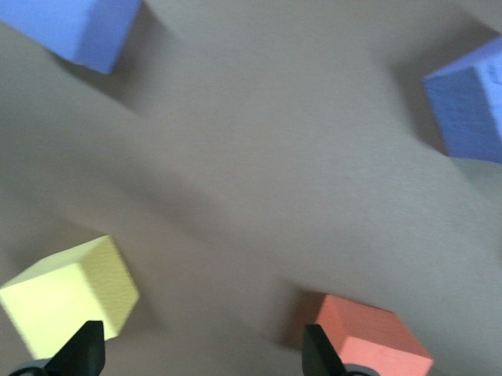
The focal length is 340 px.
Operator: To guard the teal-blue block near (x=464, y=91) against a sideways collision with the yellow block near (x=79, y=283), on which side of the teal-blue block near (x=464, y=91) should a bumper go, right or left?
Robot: Left.
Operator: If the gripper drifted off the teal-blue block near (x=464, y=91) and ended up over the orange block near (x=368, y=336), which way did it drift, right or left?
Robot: Left.
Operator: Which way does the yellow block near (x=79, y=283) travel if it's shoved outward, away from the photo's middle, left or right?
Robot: Left.
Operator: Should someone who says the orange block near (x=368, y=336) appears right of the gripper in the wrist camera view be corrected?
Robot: No.
